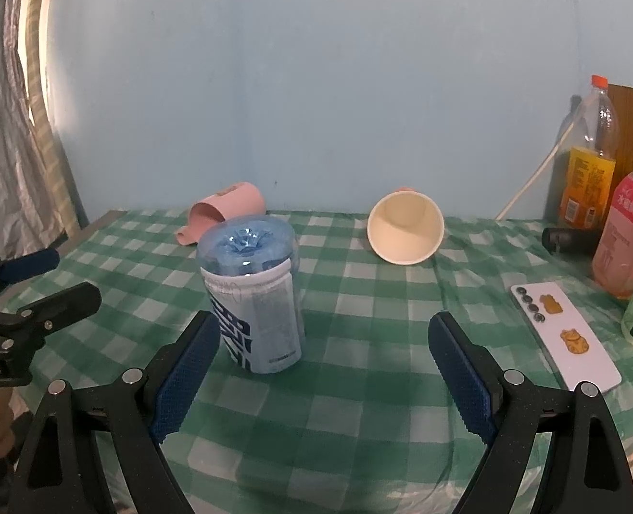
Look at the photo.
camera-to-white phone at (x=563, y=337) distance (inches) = 7.9
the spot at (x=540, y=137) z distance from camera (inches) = 13.5
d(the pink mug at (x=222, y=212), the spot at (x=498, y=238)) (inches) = 14.8
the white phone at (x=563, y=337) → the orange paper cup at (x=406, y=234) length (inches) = 9.2
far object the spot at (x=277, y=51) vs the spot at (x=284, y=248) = spot at (x=277, y=51)
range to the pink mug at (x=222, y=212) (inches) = 13.6
